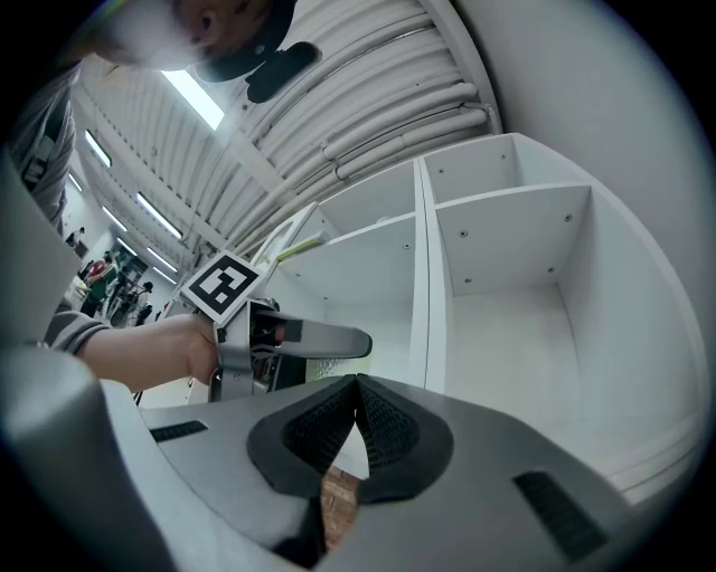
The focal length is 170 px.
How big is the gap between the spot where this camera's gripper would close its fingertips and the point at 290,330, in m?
0.06

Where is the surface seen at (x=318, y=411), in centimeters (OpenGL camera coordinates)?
(-1.8, -5.6, -6.5)

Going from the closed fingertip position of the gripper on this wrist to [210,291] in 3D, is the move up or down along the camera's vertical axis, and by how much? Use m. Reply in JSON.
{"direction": "up", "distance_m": 0.050}

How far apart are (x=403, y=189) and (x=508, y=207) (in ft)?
1.24

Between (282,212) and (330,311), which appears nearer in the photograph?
(330,311)

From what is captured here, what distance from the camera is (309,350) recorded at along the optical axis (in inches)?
5.28

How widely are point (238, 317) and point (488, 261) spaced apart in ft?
1.26

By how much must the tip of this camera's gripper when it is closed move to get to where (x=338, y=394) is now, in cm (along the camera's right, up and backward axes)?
(-0.4, -0.5, 2.5)

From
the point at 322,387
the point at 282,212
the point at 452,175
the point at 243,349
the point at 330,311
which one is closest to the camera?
the point at 322,387

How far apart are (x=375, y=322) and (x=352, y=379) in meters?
0.38

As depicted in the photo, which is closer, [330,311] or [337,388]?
[337,388]

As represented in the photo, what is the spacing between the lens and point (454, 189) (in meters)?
0.43

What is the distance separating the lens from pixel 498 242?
9.25 inches

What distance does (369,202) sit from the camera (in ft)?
1.84

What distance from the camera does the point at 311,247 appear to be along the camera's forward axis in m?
0.38

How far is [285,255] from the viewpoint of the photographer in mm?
428

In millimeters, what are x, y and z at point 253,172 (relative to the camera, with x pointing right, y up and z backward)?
(-1017, 1114, -1290)

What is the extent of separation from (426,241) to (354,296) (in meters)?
0.33

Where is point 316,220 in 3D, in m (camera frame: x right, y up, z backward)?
(-0.162, 0.254, -0.602)

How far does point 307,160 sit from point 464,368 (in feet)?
5.96

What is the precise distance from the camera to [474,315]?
0.34 meters

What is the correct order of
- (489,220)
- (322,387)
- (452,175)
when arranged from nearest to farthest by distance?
(322,387), (489,220), (452,175)

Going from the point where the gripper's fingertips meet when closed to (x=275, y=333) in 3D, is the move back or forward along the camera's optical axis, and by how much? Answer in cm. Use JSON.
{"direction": "forward", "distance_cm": 3.0}

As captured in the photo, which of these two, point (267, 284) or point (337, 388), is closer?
point (337, 388)

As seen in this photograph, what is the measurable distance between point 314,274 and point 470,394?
45.4 cm

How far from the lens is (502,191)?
0.17 meters

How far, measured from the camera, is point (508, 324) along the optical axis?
0.28 m
